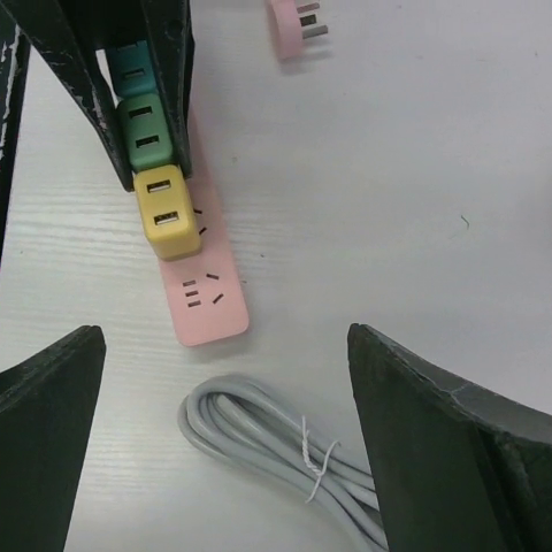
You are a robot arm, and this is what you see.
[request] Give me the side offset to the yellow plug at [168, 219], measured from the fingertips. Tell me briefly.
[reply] Estimate: 0.029 m to the left.
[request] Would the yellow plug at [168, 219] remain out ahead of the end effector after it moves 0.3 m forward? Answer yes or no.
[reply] No.
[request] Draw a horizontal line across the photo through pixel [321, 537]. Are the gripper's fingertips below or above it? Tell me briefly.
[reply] The gripper's fingertips appear above pixel [321, 537] in the photo.
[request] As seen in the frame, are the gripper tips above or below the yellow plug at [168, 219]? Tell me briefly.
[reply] In the frame, the gripper tips are below the yellow plug at [168, 219].
